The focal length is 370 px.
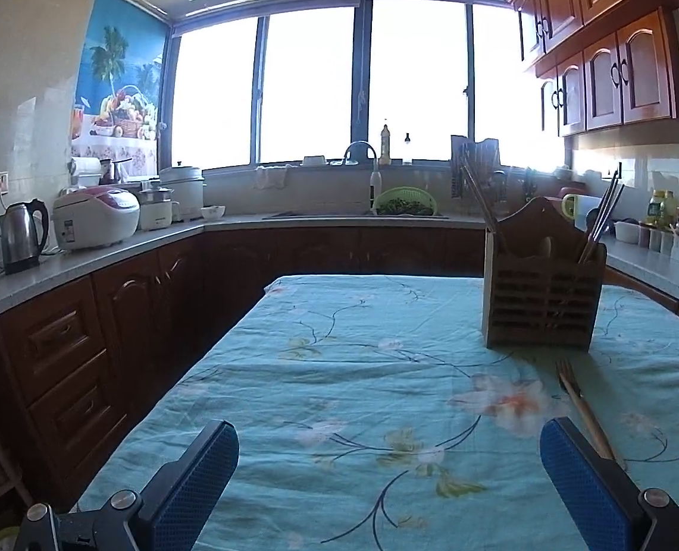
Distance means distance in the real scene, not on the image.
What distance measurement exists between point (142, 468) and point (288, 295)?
433 mm

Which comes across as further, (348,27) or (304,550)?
(348,27)

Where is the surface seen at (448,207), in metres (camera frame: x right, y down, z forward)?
(0.558, -0.363, 1.833)

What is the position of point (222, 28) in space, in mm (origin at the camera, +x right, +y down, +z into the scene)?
(-858, -1708, 2015)

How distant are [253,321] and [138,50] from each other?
7.402 ft

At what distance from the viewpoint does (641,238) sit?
0.988 metres

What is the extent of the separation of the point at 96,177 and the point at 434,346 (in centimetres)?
178.5

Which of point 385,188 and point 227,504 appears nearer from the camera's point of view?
point 227,504

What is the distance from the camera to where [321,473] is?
8.79 inches

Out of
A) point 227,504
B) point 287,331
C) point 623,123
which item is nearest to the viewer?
point 227,504

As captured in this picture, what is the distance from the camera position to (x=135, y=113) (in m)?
1.869

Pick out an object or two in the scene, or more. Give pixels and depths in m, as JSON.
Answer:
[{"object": "fork", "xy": [568, 378], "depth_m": 0.316}, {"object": "holder", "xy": [541, 295], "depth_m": 0.381}]

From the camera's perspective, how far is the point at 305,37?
1996mm

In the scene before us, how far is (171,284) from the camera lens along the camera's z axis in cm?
132.3

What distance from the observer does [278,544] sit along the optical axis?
0.540ft

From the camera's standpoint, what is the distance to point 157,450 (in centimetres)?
23.8

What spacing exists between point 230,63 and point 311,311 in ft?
7.327

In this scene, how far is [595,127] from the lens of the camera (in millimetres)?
1182
